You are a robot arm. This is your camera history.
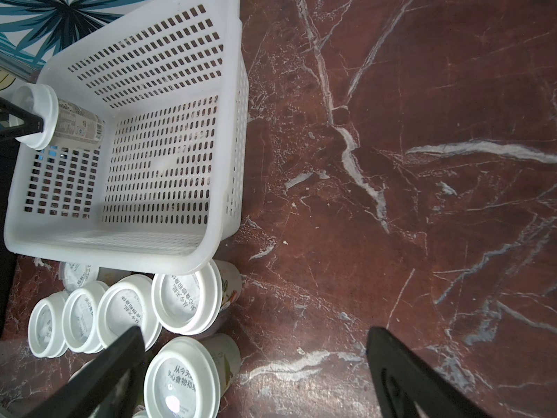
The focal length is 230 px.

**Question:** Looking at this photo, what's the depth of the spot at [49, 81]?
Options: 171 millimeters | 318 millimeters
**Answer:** 318 millimeters

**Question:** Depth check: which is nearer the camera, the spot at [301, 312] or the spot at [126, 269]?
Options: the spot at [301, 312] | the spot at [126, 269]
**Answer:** the spot at [126, 269]

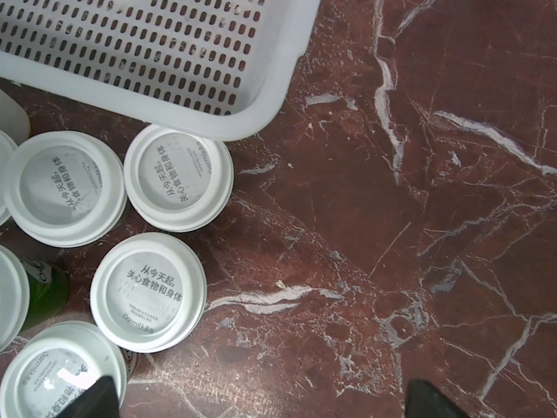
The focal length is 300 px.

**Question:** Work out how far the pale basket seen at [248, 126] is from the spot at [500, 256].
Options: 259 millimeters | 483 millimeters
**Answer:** 259 millimeters

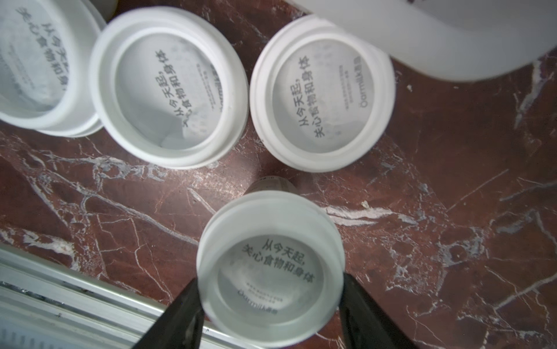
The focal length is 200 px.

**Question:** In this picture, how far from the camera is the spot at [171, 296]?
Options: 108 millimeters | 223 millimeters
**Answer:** 223 millimeters

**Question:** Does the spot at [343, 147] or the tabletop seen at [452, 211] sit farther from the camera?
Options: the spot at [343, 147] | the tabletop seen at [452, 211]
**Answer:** the tabletop seen at [452, 211]

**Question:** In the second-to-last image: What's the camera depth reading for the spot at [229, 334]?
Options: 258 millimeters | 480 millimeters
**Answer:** 258 millimeters

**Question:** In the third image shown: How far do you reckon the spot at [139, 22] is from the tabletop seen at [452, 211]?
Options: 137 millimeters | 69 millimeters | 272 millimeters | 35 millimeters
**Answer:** 272 millimeters

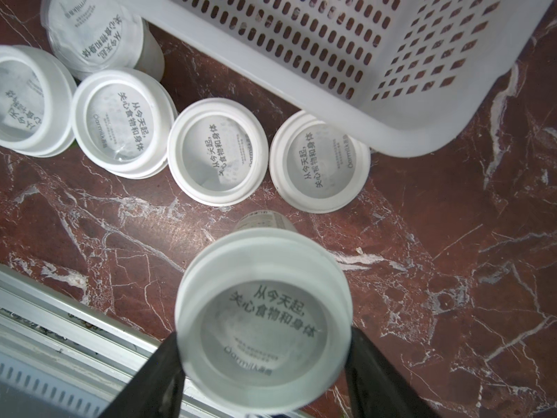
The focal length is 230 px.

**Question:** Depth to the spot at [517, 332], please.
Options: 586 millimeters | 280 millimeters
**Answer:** 280 millimeters

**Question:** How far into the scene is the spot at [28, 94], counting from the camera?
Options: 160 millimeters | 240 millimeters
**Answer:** 160 millimeters

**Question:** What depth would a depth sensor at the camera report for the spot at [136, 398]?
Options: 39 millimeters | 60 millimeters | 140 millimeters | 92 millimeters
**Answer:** 60 millimeters

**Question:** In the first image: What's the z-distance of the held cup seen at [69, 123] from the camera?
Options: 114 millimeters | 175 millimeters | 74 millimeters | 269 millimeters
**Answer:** 269 millimeters

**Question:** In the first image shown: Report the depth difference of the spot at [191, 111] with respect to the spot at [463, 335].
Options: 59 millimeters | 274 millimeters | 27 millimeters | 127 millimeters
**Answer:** 127 millimeters

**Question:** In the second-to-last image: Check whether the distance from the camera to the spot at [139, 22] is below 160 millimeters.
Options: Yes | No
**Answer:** Yes

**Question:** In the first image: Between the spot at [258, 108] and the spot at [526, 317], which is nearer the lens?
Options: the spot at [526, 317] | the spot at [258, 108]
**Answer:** the spot at [526, 317]

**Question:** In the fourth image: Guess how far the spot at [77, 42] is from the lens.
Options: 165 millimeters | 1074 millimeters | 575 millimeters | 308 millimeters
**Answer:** 165 millimeters

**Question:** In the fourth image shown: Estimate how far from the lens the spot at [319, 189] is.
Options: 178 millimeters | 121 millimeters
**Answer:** 178 millimeters

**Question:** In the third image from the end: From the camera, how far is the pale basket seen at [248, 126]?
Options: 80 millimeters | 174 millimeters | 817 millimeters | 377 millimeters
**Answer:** 174 millimeters

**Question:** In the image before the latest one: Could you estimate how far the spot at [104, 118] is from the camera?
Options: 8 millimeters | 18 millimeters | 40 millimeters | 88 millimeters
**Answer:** 88 millimeters

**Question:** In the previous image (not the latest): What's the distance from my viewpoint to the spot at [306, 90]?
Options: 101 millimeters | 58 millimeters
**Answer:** 101 millimeters

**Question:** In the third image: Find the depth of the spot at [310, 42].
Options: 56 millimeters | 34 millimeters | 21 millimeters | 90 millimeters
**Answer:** 90 millimeters

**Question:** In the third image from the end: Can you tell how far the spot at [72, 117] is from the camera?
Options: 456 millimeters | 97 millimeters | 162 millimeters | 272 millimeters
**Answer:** 272 millimeters

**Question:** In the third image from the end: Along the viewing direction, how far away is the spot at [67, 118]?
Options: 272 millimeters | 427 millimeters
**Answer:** 272 millimeters

